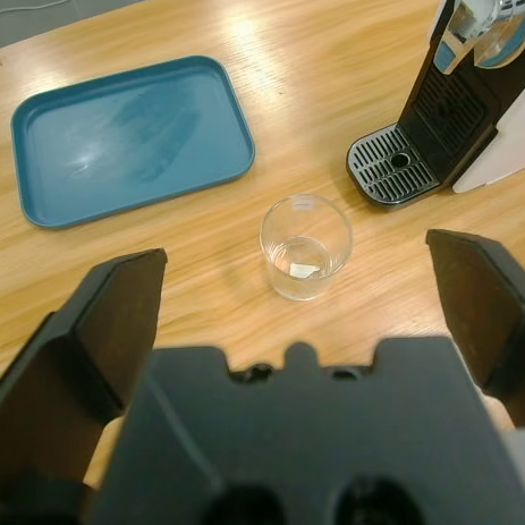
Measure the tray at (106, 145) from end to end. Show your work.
Real size ~ 24.1 cm
Opposite edges: (16, 169), (241, 110)
Size in the image = sqrt((241 - 16)**2 + (169 - 110)**2) = 233 px
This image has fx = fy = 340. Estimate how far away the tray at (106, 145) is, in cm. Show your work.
Depth = focal length * real size / size in the image = 340 * 24.1 / 233 = 35.2 cm
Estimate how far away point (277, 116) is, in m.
0.39
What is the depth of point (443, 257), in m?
0.11
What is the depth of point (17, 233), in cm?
33.0
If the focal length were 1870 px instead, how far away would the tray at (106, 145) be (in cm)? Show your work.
Depth = focal length * real size / size in the image = 1870 * 24.1 / 233 = 193.4 cm
